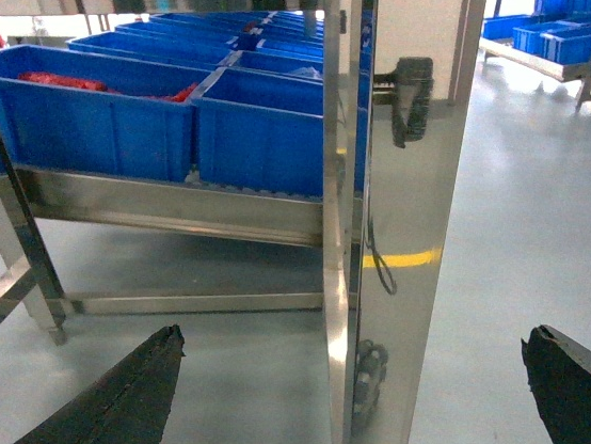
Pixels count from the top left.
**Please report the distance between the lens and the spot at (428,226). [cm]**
18.7 centimetres

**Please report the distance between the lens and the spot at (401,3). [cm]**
14.6 centimetres

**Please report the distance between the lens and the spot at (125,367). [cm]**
8.5 centimetres

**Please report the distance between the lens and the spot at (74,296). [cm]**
93.3 centimetres

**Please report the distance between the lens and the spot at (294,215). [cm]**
88.5 centimetres

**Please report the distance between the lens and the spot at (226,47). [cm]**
157.5 centimetres

